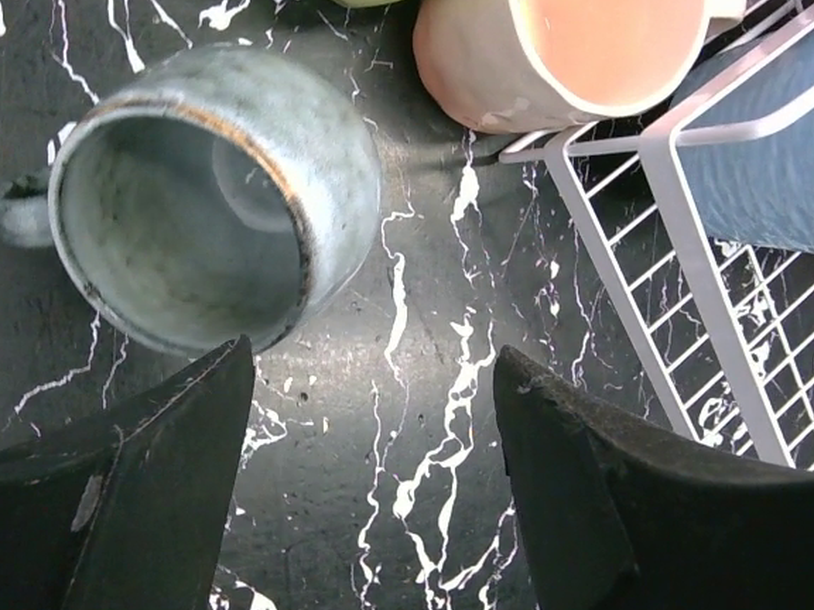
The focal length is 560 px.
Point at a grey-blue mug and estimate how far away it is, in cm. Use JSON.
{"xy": [207, 204], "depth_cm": 23.1}
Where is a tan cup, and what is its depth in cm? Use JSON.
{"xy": [498, 48], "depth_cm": 19.0}
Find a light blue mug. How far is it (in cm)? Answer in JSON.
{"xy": [765, 192], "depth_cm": 21.3}
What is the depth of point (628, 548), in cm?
6.7
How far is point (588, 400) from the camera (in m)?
0.102
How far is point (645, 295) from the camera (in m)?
0.326
